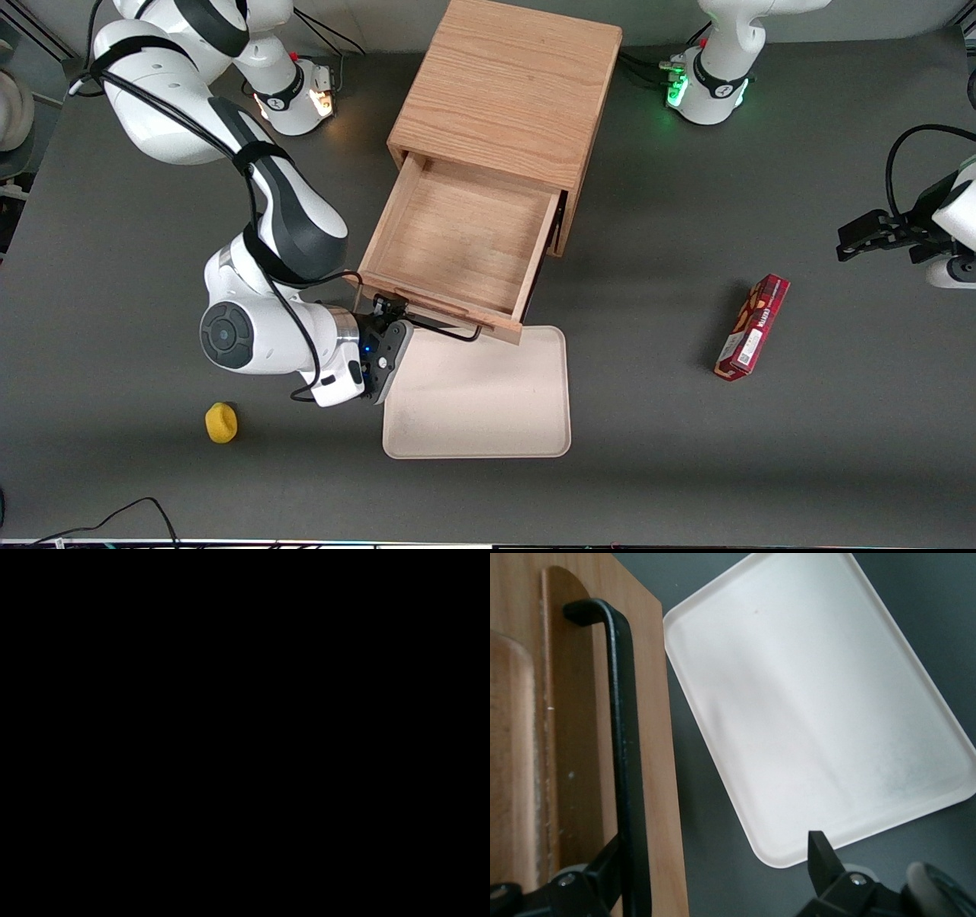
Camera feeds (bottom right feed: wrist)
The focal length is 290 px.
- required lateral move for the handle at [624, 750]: left
